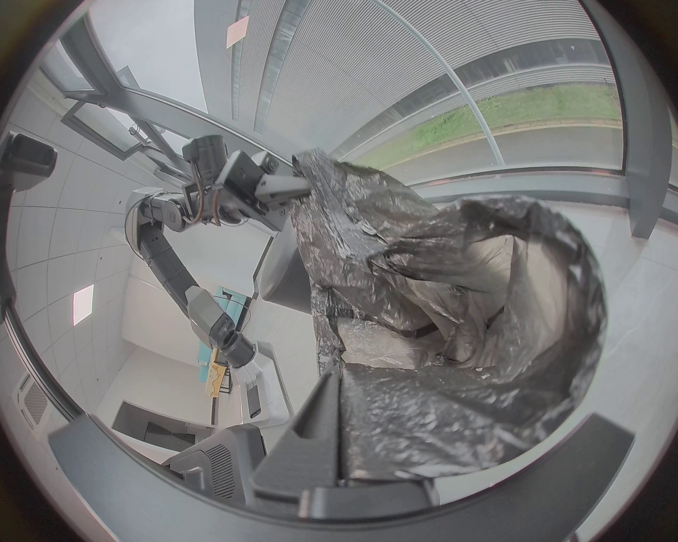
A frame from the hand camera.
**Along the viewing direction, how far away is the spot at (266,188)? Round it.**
0.18 m

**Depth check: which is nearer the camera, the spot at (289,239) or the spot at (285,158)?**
The spot at (289,239)

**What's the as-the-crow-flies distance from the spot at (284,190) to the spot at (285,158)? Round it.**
1.10 m

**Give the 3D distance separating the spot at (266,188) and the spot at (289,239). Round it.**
0.31 m

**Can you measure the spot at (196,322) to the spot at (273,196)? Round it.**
0.40 m

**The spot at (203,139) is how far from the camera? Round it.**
0.18 m

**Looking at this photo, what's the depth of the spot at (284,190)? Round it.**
0.17 m

